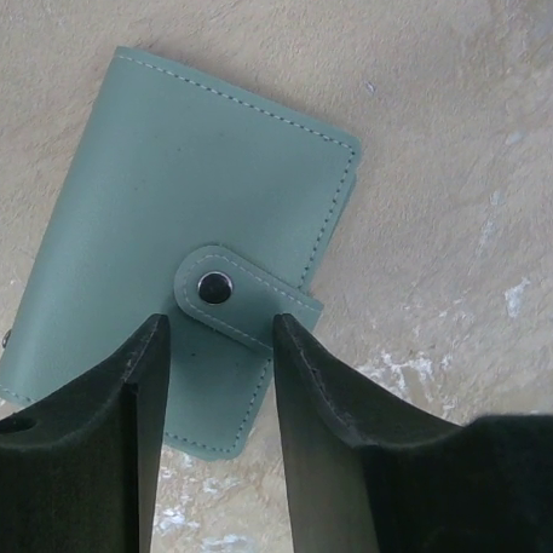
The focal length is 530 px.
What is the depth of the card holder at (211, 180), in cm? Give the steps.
True size ≈ 8.3 cm
Edge pixels: (51, 216), (318, 313)
Size in the image = √((318 - 51)² + (313 - 216)²) = 284 px
Depth = focal length · true size / size in the image = 530 · 8.3 / 284 = 15.5 cm
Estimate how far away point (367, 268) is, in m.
0.17
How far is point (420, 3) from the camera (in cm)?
15.7
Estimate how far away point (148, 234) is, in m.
0.15
